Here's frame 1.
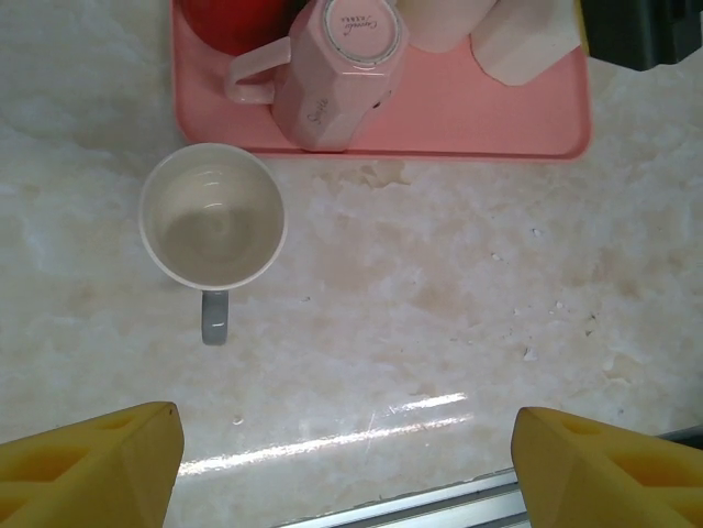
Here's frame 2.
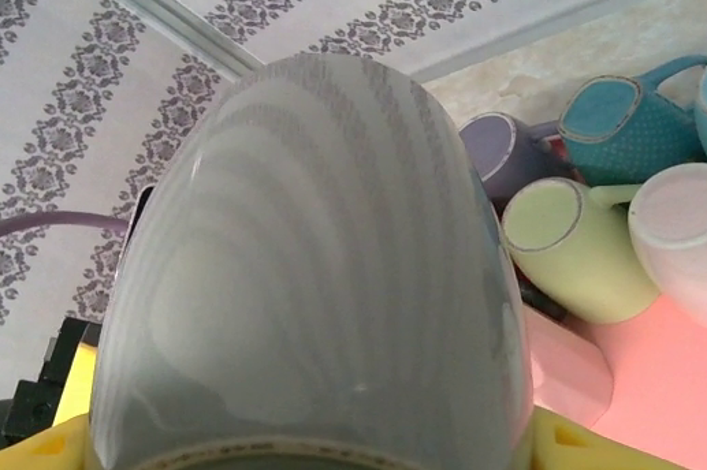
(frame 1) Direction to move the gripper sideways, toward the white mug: left.
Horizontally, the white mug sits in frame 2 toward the right.
